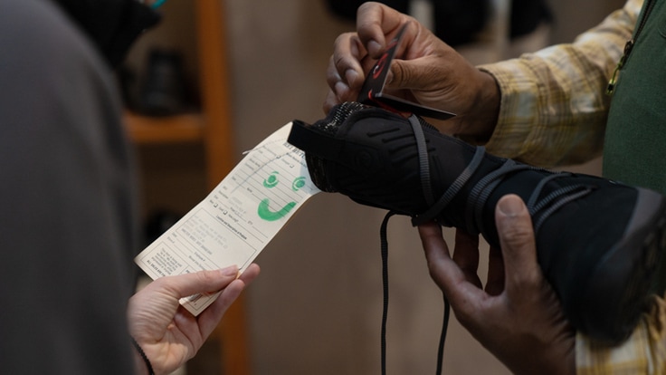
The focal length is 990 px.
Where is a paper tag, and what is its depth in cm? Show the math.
Position in the image: (234, 216)
Edges: (153, 278), (303, 153)
Apparent span = √((303 - 153)² + (278 - 153)²) = 195 px
Actual span ≈ 15.5 cm
Distance = focal length · actual span / apparent span = 990 · 15.5 / 195 = 78.7 cm
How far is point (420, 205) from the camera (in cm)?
72.8
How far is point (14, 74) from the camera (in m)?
0.508
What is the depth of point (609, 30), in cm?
92.8
